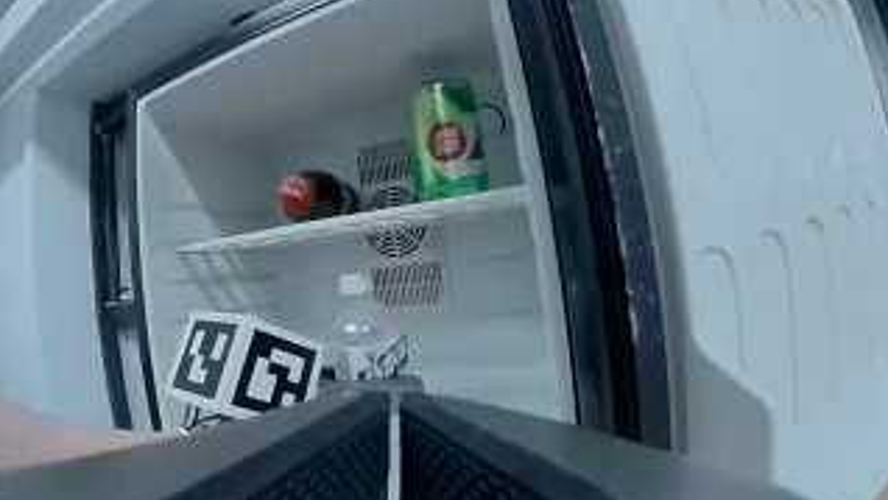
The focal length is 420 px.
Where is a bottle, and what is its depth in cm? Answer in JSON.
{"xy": [372, 347], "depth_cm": 34.7}
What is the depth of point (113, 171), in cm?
152.2
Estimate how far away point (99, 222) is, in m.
1.47
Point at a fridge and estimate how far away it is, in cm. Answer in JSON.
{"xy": [688, 263], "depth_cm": 16.7}
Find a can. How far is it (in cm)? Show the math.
Position in the image: (445, 113)
Endpoints: (411, 144), (480, 132)
Apparent size = sqrt((480 - 411)^2 + (144 - 132)^2) = 70 px
Actual size ≈ 5.9 cm
Distance from the camera = focal length * actual size / apparent size = 420 * 5.9 / 70 = 35.4 cm
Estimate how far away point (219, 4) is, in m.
1.12
